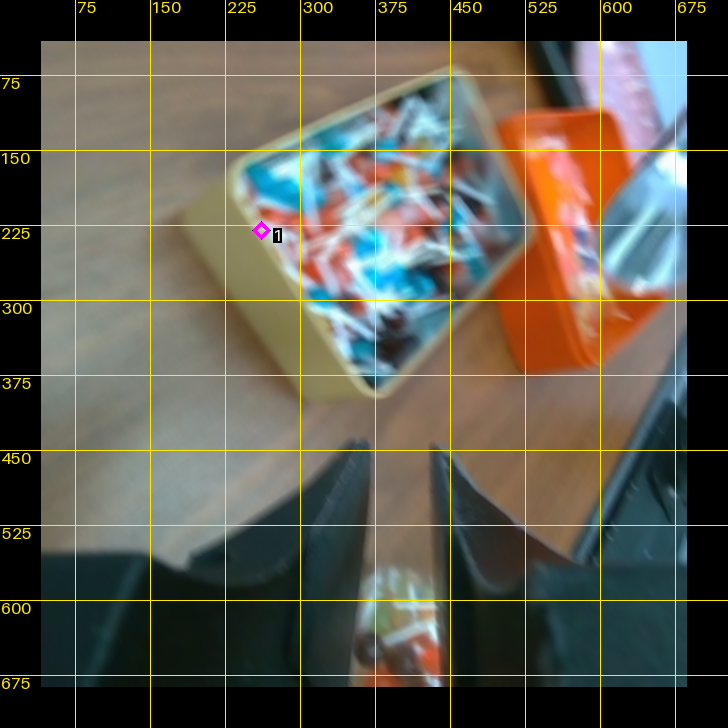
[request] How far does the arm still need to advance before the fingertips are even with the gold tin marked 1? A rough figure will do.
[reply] About 98 mm
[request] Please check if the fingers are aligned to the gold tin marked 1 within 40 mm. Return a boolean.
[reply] False
